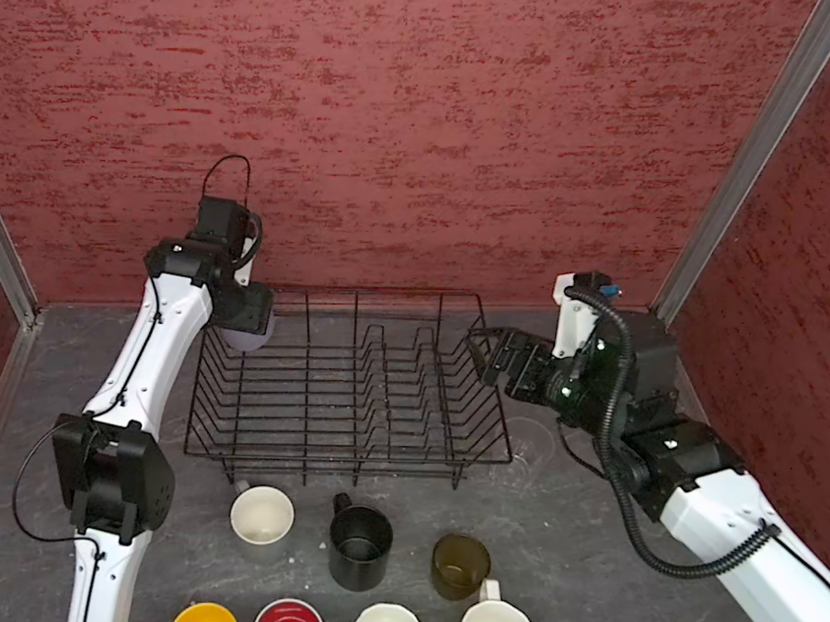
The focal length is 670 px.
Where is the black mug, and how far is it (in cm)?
(360, 537), 91.3 cm
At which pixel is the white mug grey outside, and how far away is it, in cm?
(259, 513), 90.9 cm
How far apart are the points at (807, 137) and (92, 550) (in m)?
1.071
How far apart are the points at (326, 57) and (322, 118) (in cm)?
8.9
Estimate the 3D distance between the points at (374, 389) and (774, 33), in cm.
72.6
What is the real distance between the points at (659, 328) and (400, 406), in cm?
54.5
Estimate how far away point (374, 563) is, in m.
0.865
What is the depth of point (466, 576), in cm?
90.9
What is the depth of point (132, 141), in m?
1.010
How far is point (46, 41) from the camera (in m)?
0.895
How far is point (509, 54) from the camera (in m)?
0.906
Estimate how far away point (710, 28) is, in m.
0.887
